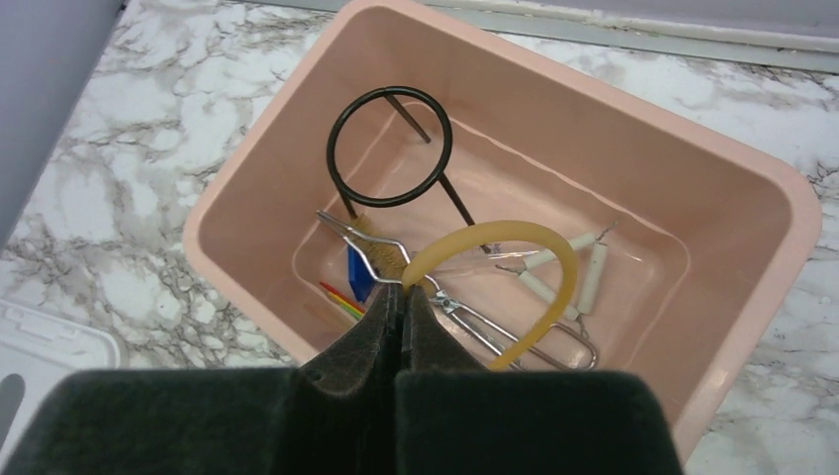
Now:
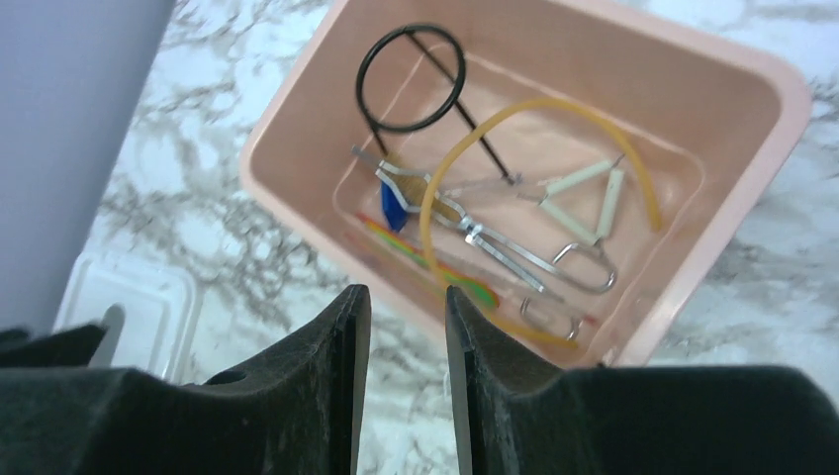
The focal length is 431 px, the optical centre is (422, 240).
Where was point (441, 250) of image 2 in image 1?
hidden
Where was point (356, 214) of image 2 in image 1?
[318, 281]
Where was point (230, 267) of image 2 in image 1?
[164, 331]
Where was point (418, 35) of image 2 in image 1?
[397, 95]
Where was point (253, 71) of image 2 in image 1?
[203, 109]
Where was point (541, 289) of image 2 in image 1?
[518, 366]
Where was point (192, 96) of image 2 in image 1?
[129, 131]
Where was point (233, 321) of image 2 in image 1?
hidden
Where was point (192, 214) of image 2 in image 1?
[122, 265]
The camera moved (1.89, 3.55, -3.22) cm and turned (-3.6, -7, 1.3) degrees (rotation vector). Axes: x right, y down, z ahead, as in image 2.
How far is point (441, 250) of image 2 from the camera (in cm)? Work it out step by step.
In image 1: hidden, so can't triangulate
Estimated depth ≈ 39.9 cm
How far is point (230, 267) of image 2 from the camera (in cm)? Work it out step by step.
In image 1: (164, 331)
Lens distortion: small
With the camera's turn undone = (164, 331) rotated by (3.6, 7, -1.3) degrees = (235, 303)
Shift in y = 303 - 267 = 36 px
Pixels from centre = 303 - 240 = 63 px
Depth = (focal length × move down - pixels from centre × move ahead) / shift = (431 × 3.55 - 63 × (-3.22)) / 36 = (1530.05 - (-202.86)) / 36 = 1732.91 / 36 = 48.1 cm
